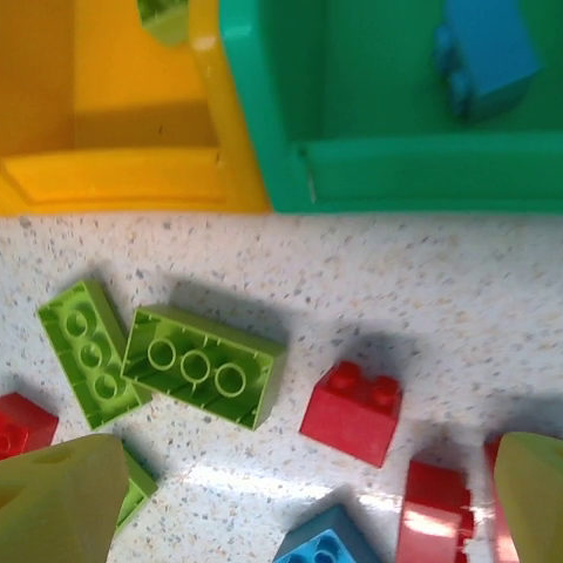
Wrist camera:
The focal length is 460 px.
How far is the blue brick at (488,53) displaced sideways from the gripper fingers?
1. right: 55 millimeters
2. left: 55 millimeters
1
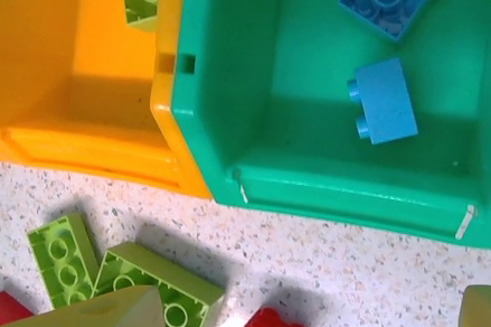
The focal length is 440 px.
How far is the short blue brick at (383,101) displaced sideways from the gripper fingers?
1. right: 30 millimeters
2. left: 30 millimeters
1
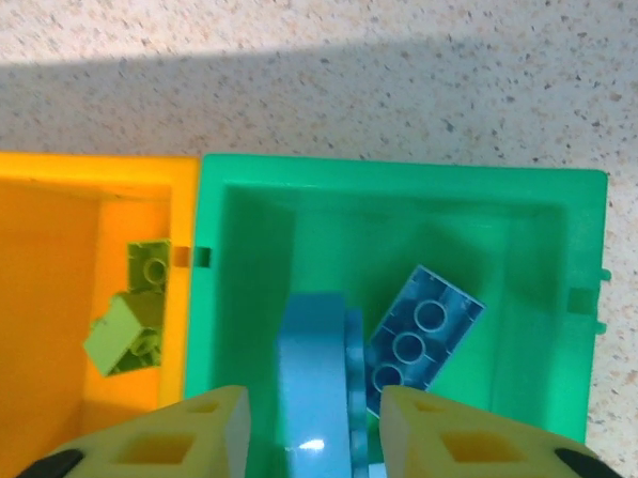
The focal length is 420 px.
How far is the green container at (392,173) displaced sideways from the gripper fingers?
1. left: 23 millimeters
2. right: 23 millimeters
2
